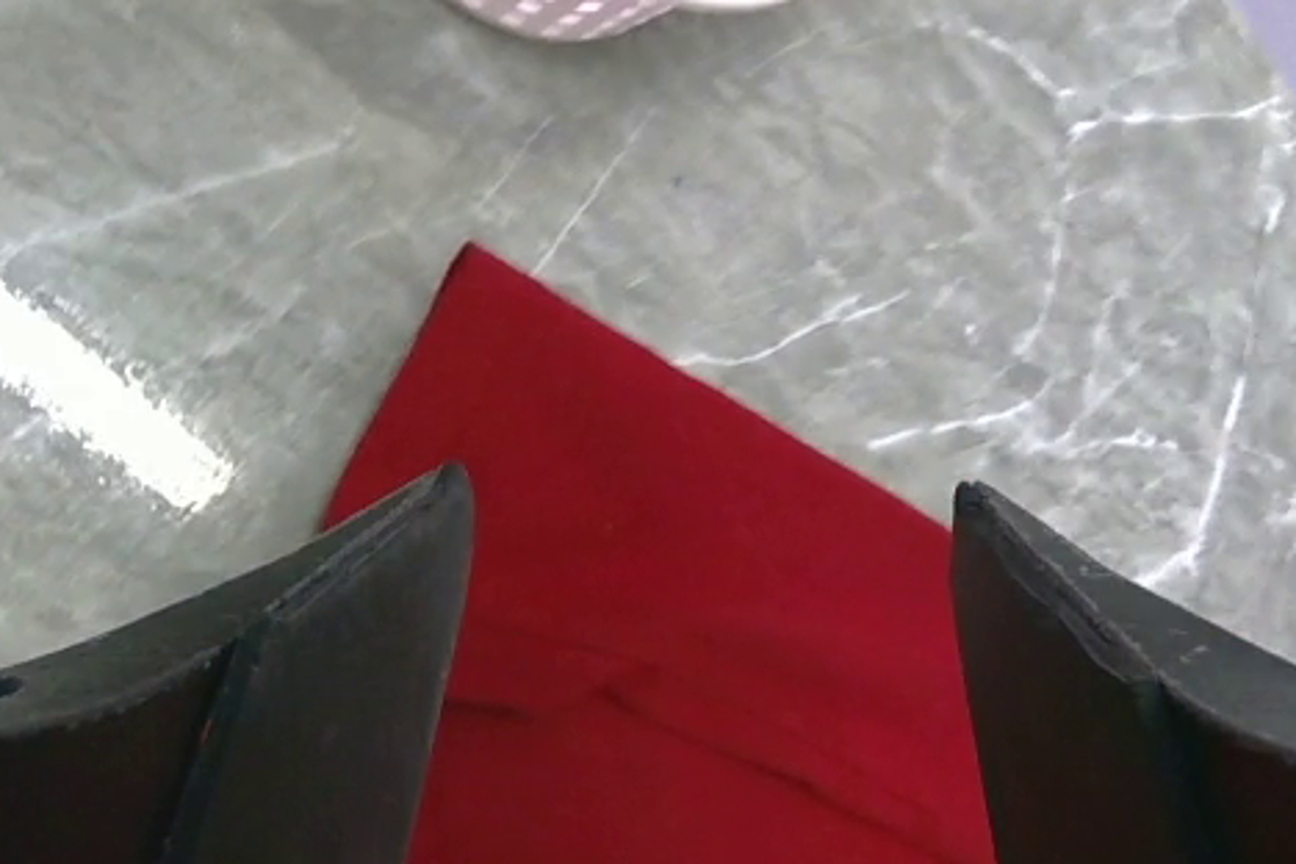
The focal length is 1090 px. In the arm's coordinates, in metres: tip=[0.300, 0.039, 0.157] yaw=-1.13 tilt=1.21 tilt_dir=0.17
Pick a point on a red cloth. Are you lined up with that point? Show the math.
Red cloth: pixel (704, 801)
Where the gripper would land, going straight down: (385, 557)
Error right in the image ≈ 0.094 m
Error up in the image ≈ -0.062 m
Image right, in the arm's axes = (cos(yaw), sin(yaw)) = (cos(-1.13), sin(-1.13)) = (0.427, -0.904)
Image up, in the arm's axes = (-sin(yaw), cos(yaw)) = (0.904, 0.427)
Move = error right × image right + error up × image up = 0.094 × (0.427, -0.904) + (-0.062) × (0.904, 0.427) = (-0.016, -0.111) m
Goal = tip + move = (0.300, 0.039) + (-0.016, -0.111) = (0.284, -0.072) m
Distance to move = √((-0.016)² + (-0.111)²) = 0.112 m
Lined up (within 0.02 m)? 0.112 ≥ 0.02, so no
